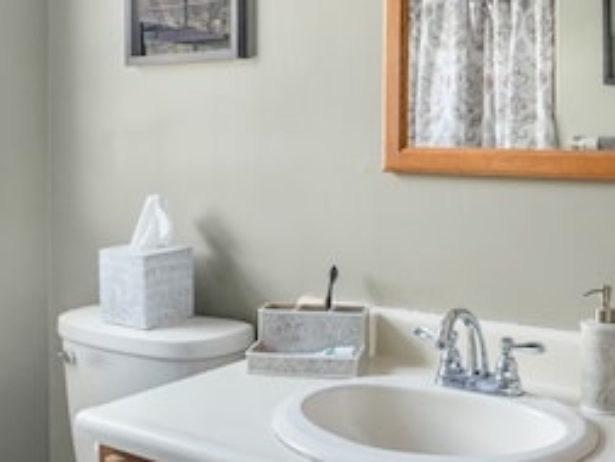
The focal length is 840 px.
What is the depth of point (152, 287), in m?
1.779
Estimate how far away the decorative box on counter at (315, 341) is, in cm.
154.7
